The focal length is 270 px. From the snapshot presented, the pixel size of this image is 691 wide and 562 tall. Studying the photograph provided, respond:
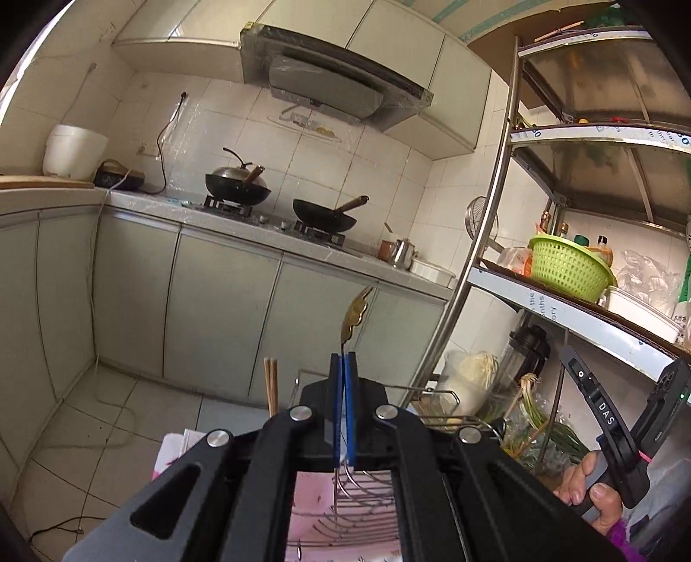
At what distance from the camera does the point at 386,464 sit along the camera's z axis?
66 mm

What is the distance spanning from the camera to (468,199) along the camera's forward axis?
1216 mm

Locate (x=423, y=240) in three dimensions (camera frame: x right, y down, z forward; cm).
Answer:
(47.5, -32.4, 150.9)

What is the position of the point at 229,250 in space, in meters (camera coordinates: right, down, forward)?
(-0.405, -0.159, 0.879)

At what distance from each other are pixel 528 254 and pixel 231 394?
3.991ft

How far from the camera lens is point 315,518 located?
16.4 cm

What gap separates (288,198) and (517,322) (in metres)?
1.29

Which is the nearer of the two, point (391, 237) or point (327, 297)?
point (327, 297)

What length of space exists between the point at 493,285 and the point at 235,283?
83.3cm

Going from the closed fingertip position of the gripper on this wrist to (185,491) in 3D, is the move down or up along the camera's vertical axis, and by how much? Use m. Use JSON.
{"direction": "down", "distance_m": 0.017}

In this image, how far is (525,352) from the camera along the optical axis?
61.6 centimetres

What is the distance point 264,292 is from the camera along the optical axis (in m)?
0.96

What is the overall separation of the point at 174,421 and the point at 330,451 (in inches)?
43.87

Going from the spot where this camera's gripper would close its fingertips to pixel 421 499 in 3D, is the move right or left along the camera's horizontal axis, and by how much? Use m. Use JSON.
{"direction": "right", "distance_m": 0.018}

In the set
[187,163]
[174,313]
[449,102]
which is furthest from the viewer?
[187,163]

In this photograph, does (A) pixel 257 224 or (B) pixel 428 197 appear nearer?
(A) pixel 257 224

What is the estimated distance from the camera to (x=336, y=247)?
1.13 meters

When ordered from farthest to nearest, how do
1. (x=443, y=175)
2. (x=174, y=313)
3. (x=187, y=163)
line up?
(x=443, y=175) → (x=187, y=163) → (x=174, y=313)

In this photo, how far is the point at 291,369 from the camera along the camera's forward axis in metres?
1.10

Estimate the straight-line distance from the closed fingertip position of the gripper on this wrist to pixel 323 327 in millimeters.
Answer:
957

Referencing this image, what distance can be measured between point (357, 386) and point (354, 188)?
1556 millimetres

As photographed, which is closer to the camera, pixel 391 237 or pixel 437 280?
pixel 437 280

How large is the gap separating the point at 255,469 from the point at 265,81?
5.534ft

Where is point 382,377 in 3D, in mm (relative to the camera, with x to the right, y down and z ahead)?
(194, 406, 1254)

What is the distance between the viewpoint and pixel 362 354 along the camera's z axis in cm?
117.1

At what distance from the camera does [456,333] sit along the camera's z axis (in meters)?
1.11

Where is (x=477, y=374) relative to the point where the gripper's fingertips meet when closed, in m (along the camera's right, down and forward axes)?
(0.329, 0.160, 0.445)
